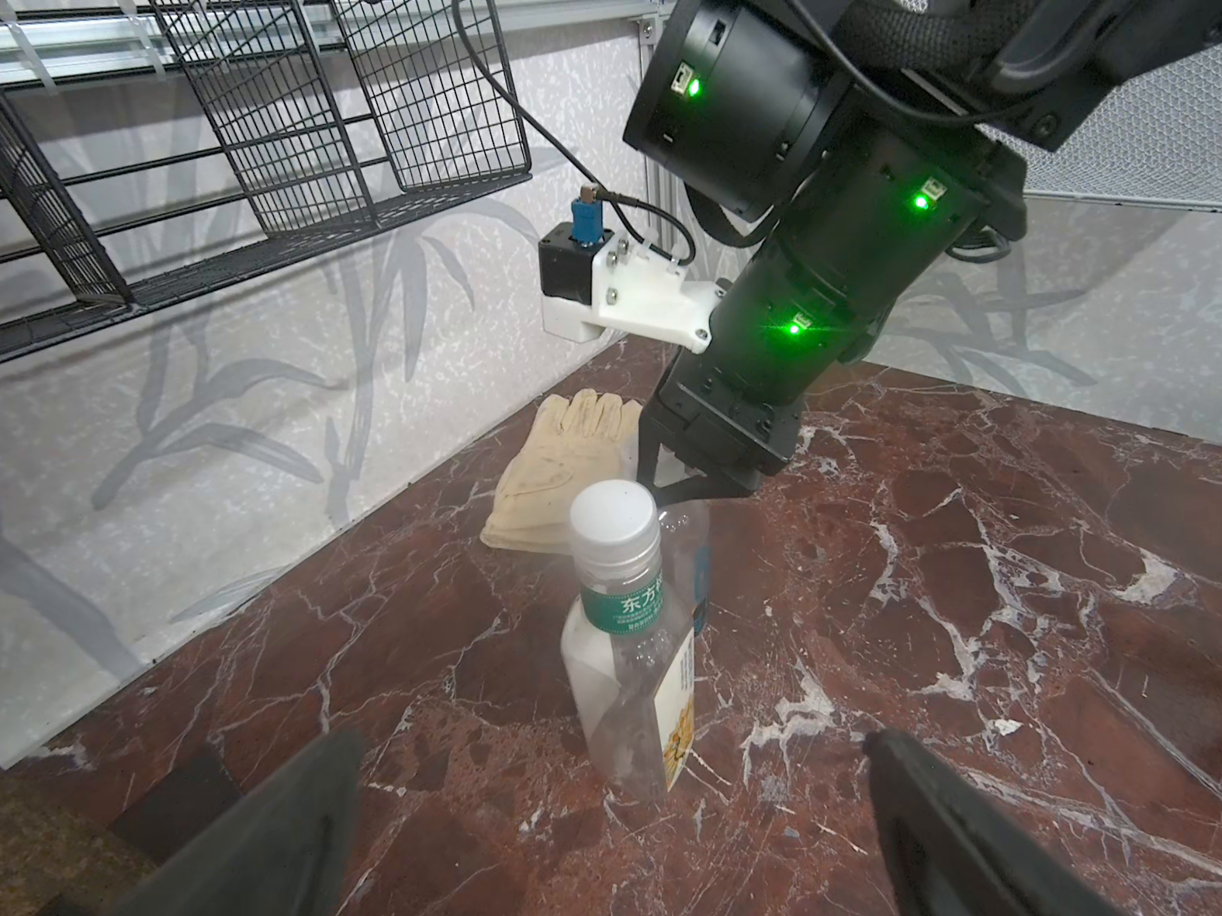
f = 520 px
the white cap width across (cm):
4
